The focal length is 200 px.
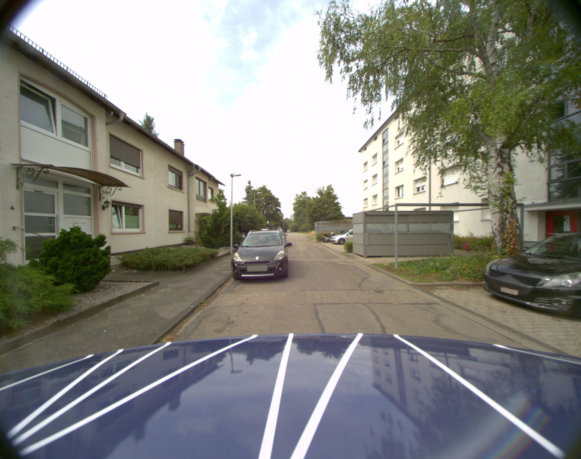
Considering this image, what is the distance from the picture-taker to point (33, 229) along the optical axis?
544 cm

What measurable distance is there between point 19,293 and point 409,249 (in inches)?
467

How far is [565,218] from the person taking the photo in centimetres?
903

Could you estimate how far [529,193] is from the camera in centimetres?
1009

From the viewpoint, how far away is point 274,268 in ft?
18.6

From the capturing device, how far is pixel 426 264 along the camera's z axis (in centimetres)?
713

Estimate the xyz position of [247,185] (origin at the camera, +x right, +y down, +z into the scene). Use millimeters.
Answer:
(-10546, -10869, 48292)

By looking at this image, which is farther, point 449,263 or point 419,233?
point 419,233

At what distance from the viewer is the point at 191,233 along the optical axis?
15.0m

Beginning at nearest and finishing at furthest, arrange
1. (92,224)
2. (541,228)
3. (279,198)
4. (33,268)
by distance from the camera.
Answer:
(33,268) < (92,224) < (541,228) < (279,198)

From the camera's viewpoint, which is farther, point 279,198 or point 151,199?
point 279,198

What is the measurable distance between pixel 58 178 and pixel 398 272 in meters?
10.9

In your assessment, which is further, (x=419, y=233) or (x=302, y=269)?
(x=419, y=233)

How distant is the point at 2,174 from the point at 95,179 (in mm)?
1688

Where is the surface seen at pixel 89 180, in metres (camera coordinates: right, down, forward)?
(-6.74, -1.72, 6.80)

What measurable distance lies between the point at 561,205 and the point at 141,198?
1870cm

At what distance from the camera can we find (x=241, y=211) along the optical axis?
24.8m

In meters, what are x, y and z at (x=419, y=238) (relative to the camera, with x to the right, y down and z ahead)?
(6.26, 0.33, 10.00)

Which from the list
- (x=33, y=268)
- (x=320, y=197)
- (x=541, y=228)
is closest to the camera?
(x=33, y=268)

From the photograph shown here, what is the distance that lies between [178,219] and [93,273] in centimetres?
1060

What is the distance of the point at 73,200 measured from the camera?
643 cm

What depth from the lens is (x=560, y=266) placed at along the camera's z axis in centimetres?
395

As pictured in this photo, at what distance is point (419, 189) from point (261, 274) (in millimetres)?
19469
